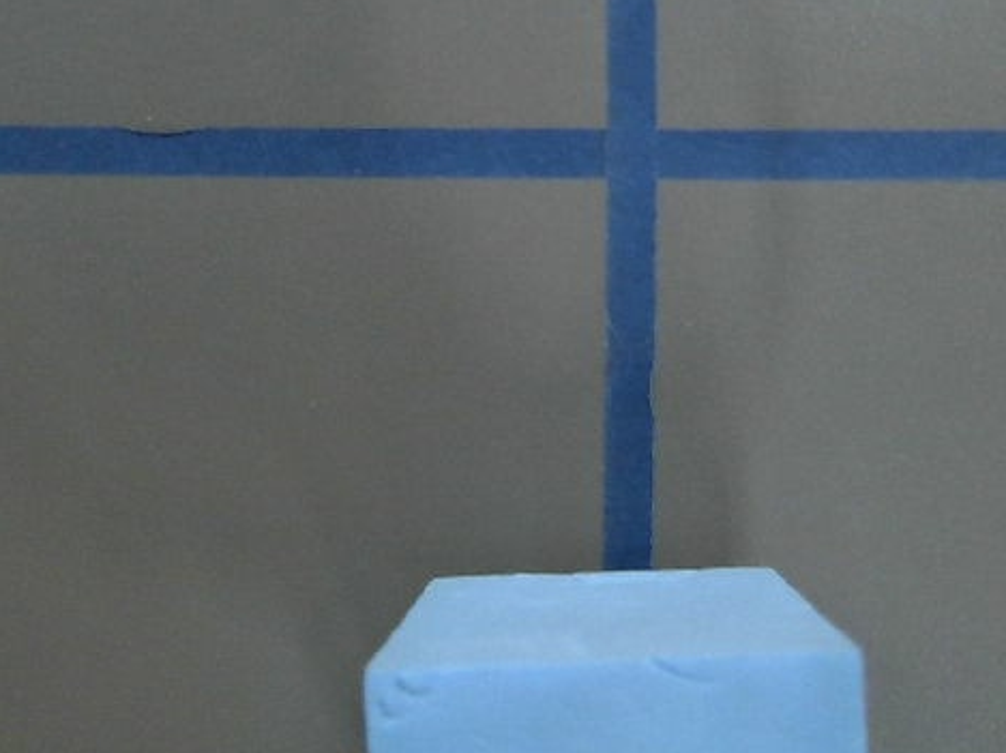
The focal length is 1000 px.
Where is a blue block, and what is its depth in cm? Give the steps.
Pixel: (620, 687)
Endpoints: (365, 687), (863, 687)
Size in pixels = 863 − 365 = 498 px
Physical size ≈ 6.5 cm
Depth = focal length × physical size / size in pixels = 1000 × 6.5 / 498 = 13.1 cm
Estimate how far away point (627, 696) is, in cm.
13.0
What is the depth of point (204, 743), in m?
0.20
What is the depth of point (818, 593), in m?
0.19
